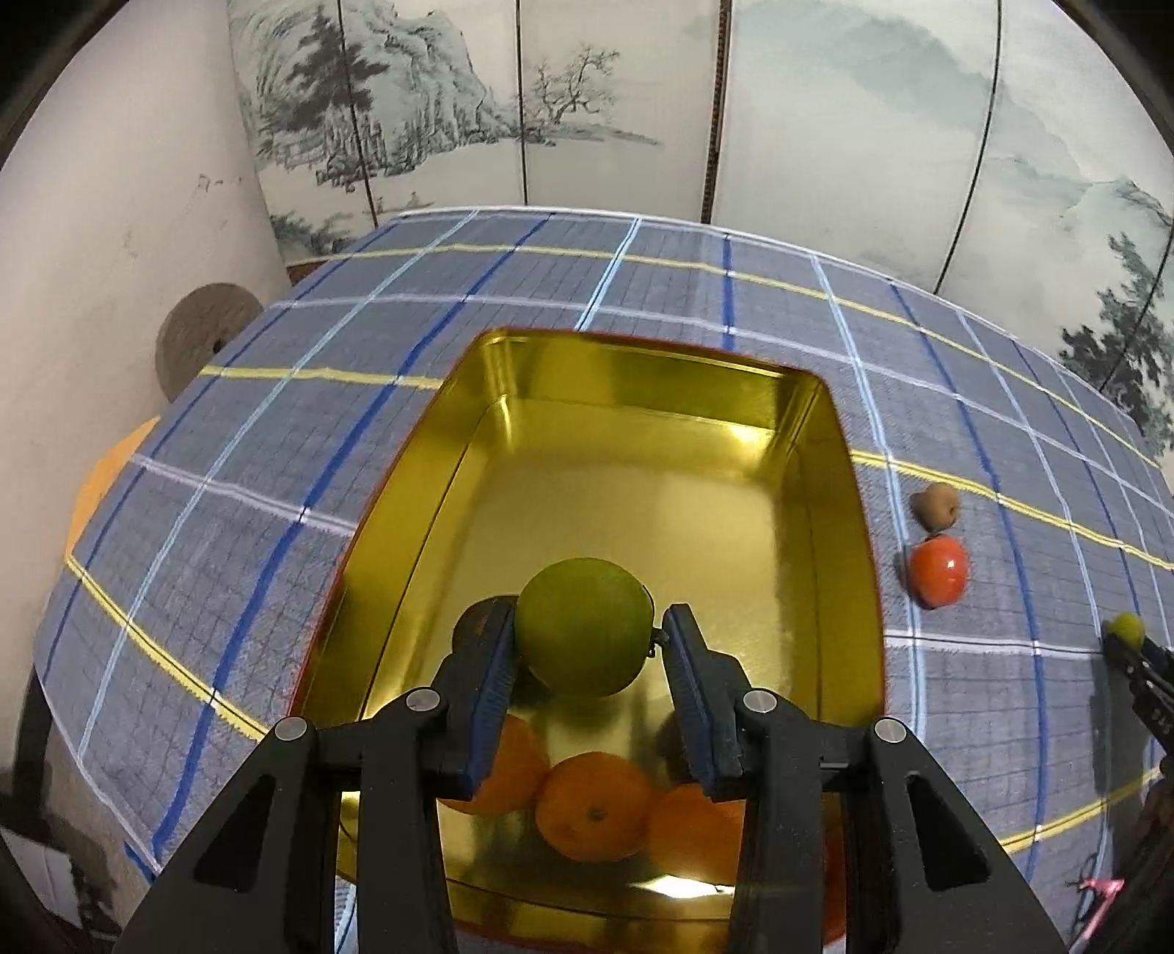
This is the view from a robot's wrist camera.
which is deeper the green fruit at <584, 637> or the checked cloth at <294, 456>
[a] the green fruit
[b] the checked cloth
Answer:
[b] the checked cloth
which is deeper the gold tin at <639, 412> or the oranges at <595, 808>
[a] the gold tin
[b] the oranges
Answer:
[a] the gold tin
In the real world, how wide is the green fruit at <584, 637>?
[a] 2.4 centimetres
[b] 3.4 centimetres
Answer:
[b] 3.4 centimetres
